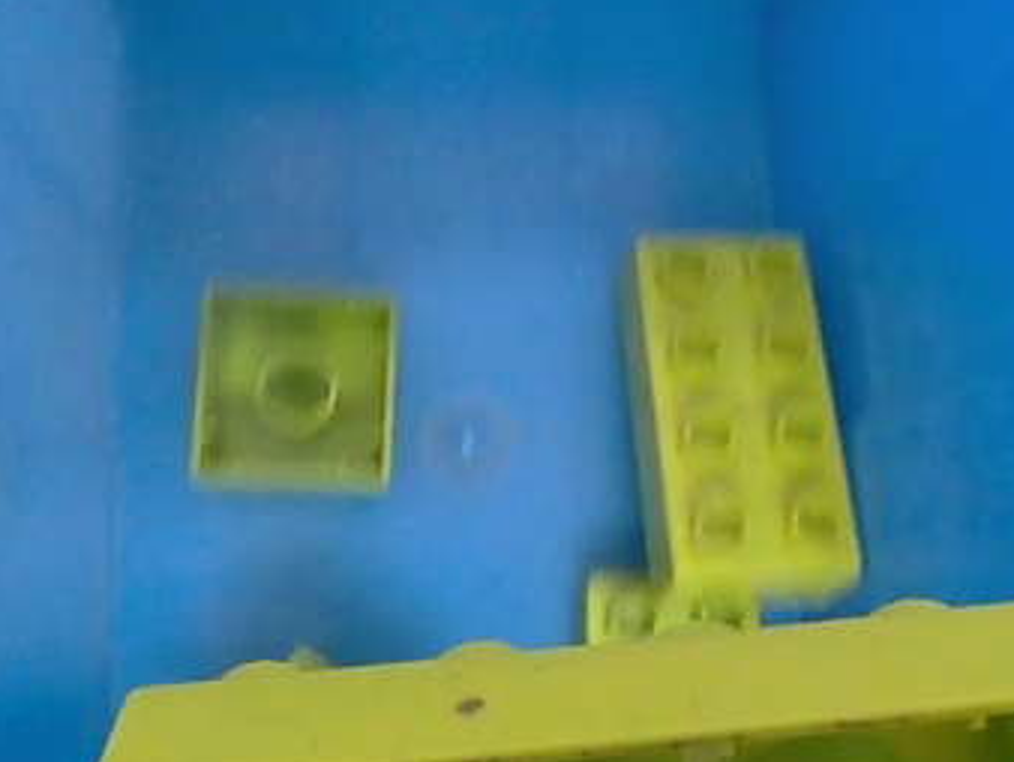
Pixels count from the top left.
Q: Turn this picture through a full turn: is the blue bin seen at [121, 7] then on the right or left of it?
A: left
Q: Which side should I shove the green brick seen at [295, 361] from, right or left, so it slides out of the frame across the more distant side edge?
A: left
